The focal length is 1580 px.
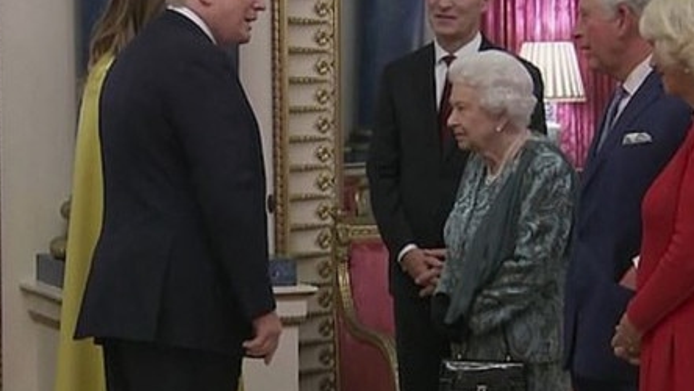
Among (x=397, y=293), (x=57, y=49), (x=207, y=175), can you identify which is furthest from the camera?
(x=57, y=49)

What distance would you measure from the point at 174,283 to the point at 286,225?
2244mm

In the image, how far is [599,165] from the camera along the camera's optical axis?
11.2 feet

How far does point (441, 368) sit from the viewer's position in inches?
157

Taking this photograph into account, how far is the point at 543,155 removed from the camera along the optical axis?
3712 mm

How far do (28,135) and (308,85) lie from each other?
1089 mm

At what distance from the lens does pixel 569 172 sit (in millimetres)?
3700

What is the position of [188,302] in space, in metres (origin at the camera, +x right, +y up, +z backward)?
(-0.33, -0.23, -3.34)

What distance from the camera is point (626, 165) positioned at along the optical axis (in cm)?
334

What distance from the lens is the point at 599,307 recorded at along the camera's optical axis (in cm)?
334

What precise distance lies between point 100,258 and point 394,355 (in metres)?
1.97

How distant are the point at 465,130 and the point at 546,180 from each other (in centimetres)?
24

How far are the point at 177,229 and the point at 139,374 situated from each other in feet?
1.09

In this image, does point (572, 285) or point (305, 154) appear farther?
point (305, 154)

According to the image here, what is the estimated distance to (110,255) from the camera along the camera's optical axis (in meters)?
3.39

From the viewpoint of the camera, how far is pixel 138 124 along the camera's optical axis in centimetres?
332

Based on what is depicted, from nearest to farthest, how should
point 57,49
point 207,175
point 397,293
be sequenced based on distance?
point 207,175, point 397,293, point 57,49

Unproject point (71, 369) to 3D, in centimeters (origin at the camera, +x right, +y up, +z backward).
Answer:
(-72, -46, -413)

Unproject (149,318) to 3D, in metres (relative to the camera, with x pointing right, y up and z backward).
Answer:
(-0.42, -0.26, -3.32)

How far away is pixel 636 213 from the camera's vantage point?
131 inches

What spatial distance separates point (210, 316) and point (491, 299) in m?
0.71

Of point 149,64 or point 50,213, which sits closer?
point 149,64

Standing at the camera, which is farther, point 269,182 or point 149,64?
point 269,182
